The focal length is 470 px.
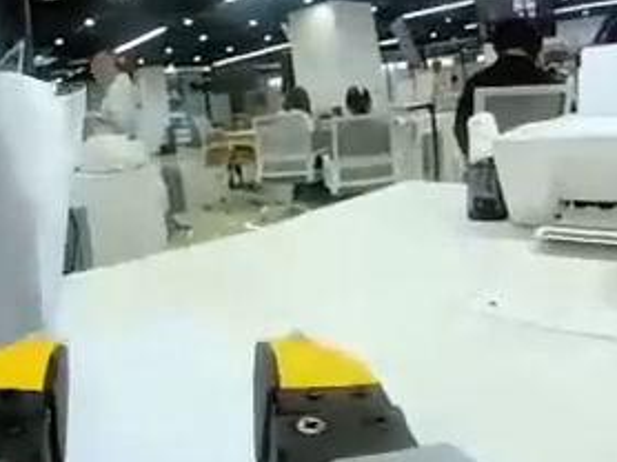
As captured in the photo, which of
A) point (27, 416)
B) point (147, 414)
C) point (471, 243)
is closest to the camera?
point (27, 416)

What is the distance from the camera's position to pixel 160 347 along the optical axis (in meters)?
0.437

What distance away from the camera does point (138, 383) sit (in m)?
0.369

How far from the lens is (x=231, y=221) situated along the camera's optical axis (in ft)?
13.337

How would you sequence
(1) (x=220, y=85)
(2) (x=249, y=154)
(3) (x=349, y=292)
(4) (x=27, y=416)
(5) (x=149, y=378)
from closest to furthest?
(4) (x=27, y=416) → (5) (x=149, y=378) → (3) (x=349, y=292) → (2) (x=249, y=154) → (1) (x=220, y=85)

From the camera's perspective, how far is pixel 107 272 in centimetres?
66.3

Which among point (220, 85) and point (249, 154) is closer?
point (249, 154)

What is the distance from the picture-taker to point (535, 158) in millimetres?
641

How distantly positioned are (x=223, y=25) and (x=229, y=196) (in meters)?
2.019

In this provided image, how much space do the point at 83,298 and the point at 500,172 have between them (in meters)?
0.631

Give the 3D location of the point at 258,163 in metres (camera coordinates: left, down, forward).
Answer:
(0.425, -0.576, 3.944)

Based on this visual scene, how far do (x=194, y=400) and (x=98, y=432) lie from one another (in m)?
0.079

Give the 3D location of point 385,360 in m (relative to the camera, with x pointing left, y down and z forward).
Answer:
(-0.072, 0.114, 0.398)

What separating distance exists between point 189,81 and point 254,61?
2.611ft

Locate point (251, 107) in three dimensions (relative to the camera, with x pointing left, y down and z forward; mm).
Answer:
(616, -1372, 5072)

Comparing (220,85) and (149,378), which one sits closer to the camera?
(149,378)

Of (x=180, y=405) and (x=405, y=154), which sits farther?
(x=405, y=154)

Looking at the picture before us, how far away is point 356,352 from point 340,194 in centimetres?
285.9

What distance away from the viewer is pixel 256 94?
508.4 cm

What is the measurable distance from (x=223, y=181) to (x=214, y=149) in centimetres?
31.9

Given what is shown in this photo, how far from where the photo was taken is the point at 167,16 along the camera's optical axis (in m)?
4.733

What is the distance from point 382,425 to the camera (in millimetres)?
83

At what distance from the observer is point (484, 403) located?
32.0cm
